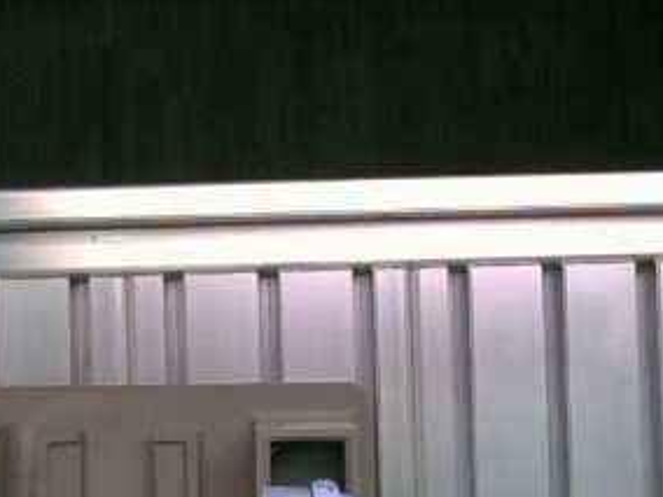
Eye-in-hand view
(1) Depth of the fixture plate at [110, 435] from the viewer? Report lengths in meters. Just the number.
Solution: 0.367
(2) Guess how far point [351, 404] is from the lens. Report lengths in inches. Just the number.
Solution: 14.8
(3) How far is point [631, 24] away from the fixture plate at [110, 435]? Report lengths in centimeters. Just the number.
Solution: 111.6
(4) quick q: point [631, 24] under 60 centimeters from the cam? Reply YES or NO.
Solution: NO.
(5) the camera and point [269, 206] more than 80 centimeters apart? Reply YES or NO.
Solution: NO.
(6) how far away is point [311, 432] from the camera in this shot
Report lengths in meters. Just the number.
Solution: 0.347
